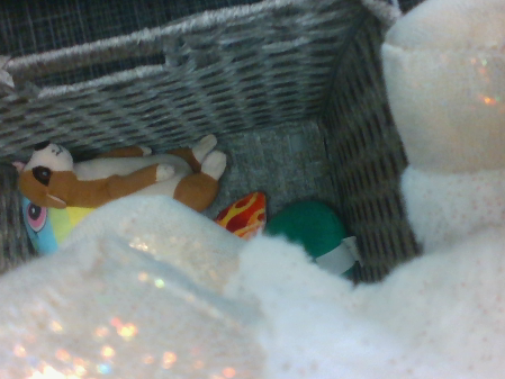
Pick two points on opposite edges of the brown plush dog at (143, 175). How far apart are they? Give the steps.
True span ≈ 17.4 cm
Opposite edges: (19, 180), (222, 172)
Span in the image = √((222 − 19)² + (180 − 172)²) = 203 px
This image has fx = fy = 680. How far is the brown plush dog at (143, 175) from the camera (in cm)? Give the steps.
Depth = focal length × true span / span in the image = 680 × 17.4 / 203 = 58.3 cm
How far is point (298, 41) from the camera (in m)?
0.43
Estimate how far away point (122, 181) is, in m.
0.57
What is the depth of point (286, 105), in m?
0.58
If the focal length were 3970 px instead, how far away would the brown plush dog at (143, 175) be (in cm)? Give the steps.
Depth = focal length × true span / span in the image = 3970 × 17.4 / 203 = 340.3 cm
